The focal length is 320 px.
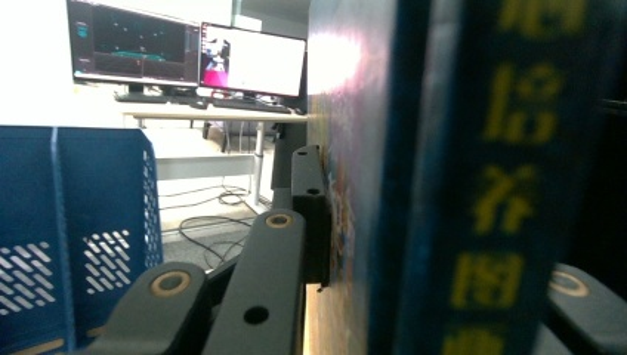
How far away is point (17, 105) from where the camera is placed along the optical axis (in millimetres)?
1326

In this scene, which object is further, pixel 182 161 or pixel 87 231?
pixel 182 161

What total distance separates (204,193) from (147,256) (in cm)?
199.5

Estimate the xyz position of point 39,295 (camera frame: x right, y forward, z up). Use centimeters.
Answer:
(-32.6, 38.0, -14.2)

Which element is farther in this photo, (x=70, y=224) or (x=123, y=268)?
(x=123, y=268)

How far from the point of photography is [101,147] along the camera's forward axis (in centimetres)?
36.3

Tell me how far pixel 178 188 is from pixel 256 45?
45.69 inches

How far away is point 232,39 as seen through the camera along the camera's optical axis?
1795 millimetres

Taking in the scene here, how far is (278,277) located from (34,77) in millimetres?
1766

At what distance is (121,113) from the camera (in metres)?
1.299

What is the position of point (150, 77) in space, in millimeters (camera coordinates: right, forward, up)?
(-827, 1628, 507)

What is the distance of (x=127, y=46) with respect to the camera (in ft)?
4.945

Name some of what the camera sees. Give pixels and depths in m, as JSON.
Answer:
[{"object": "rack", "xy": [76, 238], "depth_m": 0.384}]

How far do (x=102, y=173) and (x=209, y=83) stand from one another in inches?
63.19

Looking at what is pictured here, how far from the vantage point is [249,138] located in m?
2.483

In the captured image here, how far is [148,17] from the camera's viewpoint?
153.5cm

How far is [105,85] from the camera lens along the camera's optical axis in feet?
4.940

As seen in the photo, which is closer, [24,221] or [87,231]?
[24,221]
